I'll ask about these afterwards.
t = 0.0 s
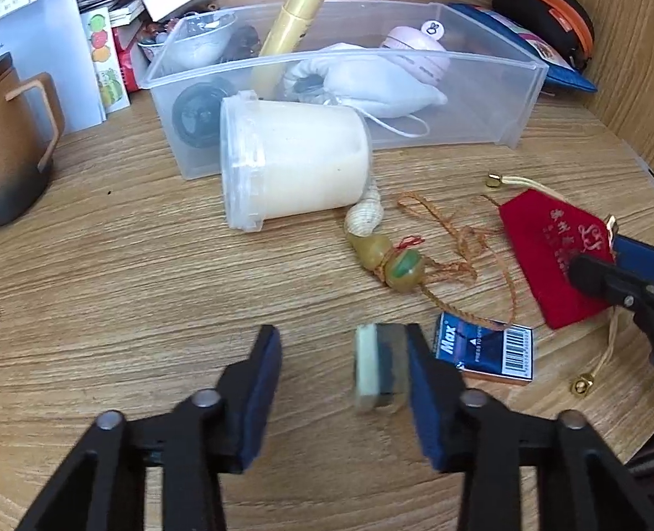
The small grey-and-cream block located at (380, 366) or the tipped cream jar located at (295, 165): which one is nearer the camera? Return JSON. {"value": "small grey-and-cream block"}
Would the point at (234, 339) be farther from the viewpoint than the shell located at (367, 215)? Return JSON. {"value": false}
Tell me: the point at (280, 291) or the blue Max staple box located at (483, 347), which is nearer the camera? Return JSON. {"value": "blue Max staple box located at (483, 347)"}
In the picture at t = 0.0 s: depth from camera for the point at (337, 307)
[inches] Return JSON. {"value_in": 5.9}
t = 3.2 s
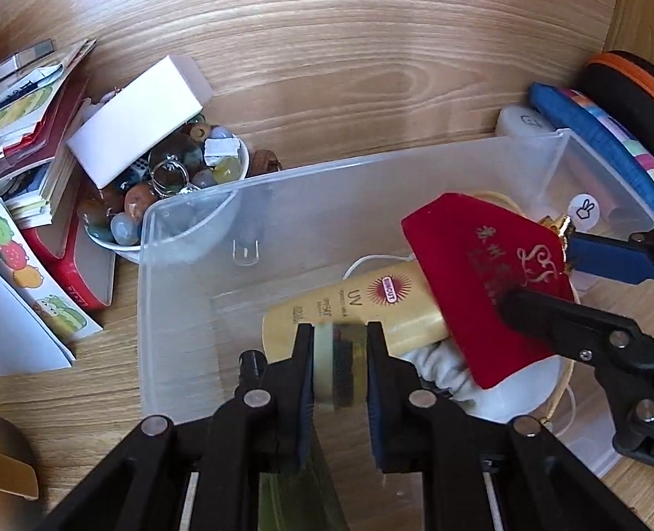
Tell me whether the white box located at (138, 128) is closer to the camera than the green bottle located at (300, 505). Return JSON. {"value": false}
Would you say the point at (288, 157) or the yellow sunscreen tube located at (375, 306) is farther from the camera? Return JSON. {"value": "point at (288, 157)"}
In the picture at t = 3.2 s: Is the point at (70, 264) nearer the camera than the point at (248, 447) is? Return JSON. {"value": false}
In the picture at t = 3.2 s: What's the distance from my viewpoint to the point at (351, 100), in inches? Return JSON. {"value_in": 9.4}
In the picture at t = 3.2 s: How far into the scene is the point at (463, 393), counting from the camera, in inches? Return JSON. {"value_in": 4.7}
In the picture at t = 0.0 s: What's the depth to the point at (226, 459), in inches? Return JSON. {"value_in": 2.5}
